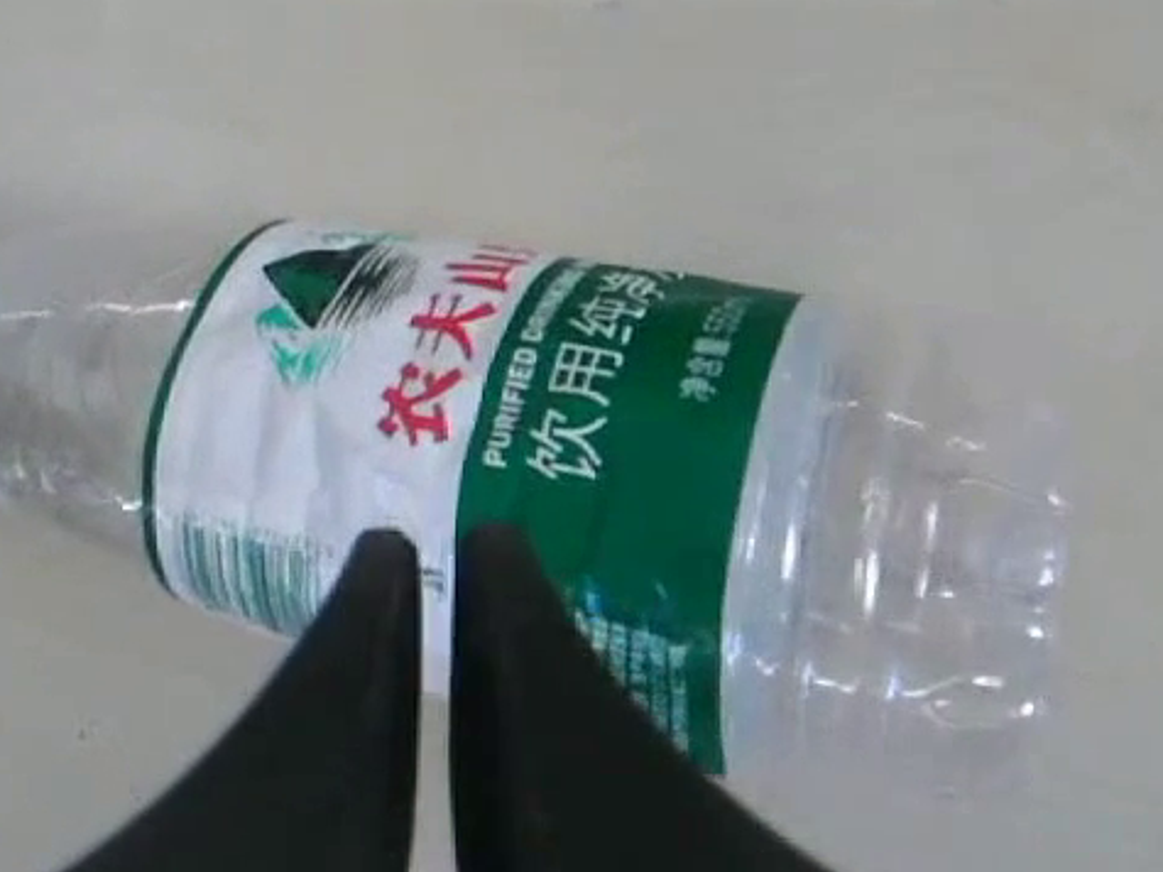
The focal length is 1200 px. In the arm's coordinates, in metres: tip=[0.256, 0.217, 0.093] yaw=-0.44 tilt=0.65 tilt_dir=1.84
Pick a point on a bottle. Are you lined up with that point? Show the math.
Bottle: at (640, 420)
Going straight down, the gripper lands at: (553, 580)
Offset right in the image ≈ 0.011 m
Offset up in the image ≈ 0.019 m
Image right, in the arm's axes = (cos(yaw), sin(yaw)) = (cos(-0.44), sin(-0.44)) = (0.905, -0.426)
Image up, in the arm's axes = (-sin(yaw), cos(yaw)) = (0.426, 0.905)
Move = offset right * image right + offset up * image up = 0.011 * (0.905, -0.426) + 0.019 * (0.426, 0.905) = (0.018, 0.013) m
Target = tip + move = (0.256, 0.217) + (0.018, 0.013) = (0.274, 0.230) m
Length of the move = sqrt(0.018^2 + 0.013^2) = 0.022 m
Lined up (within 0.02 m)? 0.022 >= 0.02, so no
